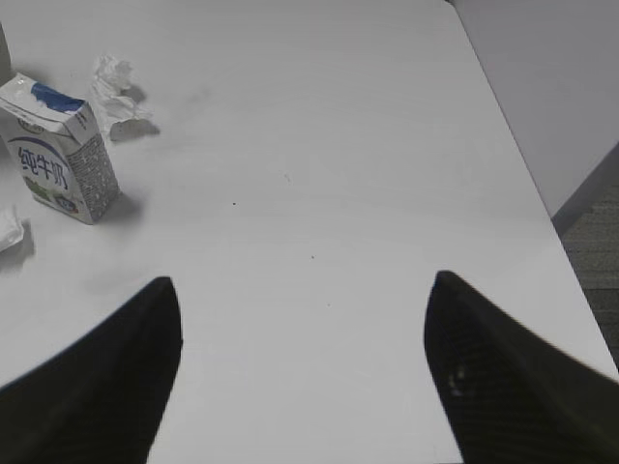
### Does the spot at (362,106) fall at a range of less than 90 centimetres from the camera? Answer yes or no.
Yes

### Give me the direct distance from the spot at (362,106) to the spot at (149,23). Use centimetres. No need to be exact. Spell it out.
Twenty-eight centimetres

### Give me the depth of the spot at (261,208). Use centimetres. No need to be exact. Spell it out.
Forty-three centimetres

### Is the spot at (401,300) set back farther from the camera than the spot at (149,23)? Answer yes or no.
No

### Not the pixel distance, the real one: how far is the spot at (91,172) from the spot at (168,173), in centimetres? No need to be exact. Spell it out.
Eight centimetres

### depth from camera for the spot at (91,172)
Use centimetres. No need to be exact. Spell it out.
Thirty-seven centimetres

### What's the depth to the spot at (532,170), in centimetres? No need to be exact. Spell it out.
Forty-eight centimetres

